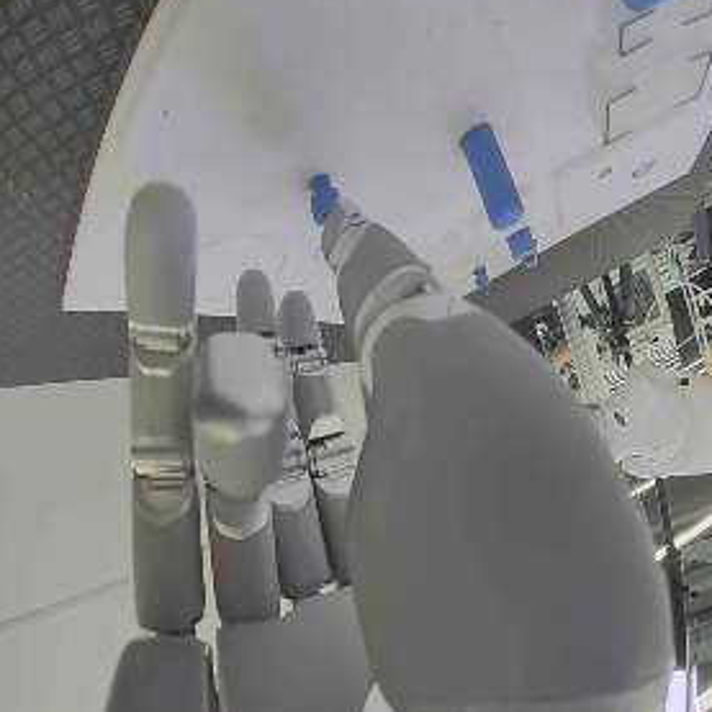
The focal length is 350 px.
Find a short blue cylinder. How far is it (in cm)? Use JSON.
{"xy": [481, 147], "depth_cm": 14.1}
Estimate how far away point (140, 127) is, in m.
0.09
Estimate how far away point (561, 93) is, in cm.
14.3
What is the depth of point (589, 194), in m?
0.26
